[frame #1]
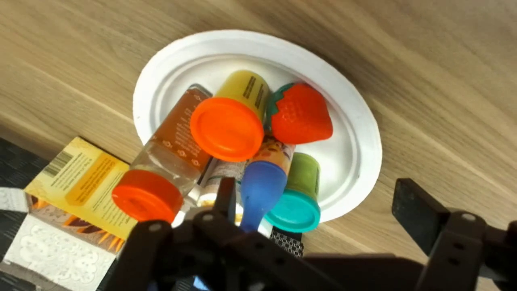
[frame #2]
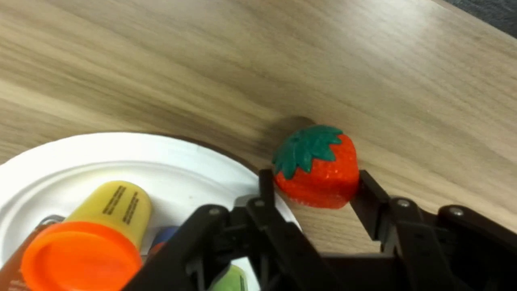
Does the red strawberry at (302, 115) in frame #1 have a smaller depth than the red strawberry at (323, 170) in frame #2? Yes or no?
no
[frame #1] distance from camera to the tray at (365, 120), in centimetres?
20.9 centimeters
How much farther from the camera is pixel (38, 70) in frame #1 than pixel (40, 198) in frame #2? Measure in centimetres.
11.1 centimeters
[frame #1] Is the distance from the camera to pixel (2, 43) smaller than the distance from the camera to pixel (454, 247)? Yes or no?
no
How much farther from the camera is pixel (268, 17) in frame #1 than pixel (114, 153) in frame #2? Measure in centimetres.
4.2 centimeters
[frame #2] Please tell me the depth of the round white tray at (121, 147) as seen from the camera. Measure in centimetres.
15.4 centimeters
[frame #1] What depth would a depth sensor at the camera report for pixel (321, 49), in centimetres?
20.3 centimeters
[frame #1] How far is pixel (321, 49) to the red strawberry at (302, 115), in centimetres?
4.7 centimeters
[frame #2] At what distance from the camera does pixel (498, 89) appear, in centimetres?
17.2 centimeters
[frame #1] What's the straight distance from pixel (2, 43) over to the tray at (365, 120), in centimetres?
33.2 centimeters
